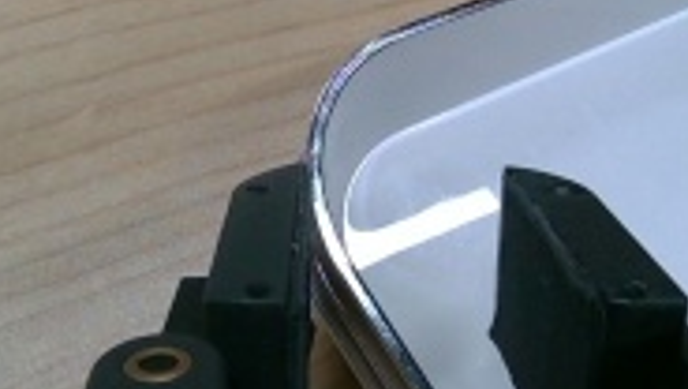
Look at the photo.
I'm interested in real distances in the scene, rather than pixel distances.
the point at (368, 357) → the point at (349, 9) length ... 0.09 meters
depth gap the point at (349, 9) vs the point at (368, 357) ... 0.07 meters
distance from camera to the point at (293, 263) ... 0.08 meters
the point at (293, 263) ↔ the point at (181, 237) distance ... 0.06 meters
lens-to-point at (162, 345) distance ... 0.07 meters
